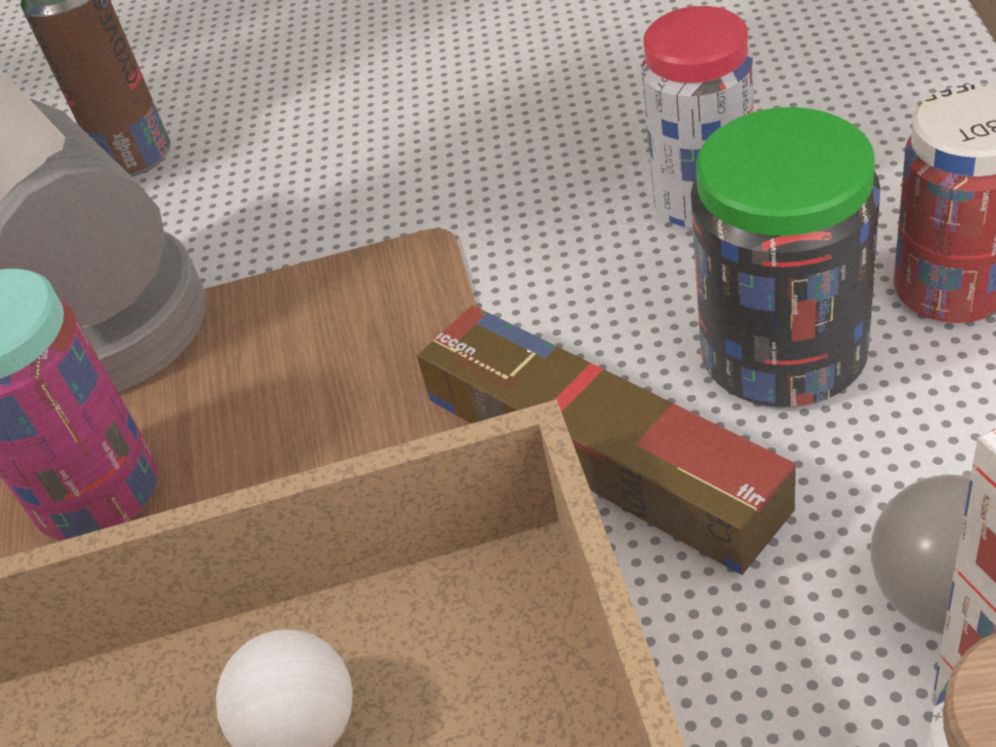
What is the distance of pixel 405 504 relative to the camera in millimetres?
571

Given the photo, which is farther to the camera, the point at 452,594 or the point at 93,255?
the point at 93,255

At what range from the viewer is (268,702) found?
50.3 cm

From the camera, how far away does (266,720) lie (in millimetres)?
502

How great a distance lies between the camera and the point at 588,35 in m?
0.904

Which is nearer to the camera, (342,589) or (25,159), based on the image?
(342,589)

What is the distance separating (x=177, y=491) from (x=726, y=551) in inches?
11.36

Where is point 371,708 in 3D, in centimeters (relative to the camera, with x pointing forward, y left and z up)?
(55.3, 5.6, -14.7)

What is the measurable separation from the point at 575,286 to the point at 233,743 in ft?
1.081

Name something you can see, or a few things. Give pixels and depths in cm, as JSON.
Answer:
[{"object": "jar", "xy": [785, 254], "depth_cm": 55.8}, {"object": "ball", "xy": [284, 693], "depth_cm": 50.4}]

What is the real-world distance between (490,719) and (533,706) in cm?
1.9

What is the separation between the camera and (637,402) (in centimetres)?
60.5

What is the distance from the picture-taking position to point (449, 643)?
569 millimetres

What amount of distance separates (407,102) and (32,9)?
0.250 metres

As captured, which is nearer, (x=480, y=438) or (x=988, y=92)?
(x=480, y=438)

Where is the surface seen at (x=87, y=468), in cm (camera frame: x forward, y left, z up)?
(61.2, 20.0, -4.6)

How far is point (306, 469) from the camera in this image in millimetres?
659

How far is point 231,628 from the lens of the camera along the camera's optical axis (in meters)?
0.594
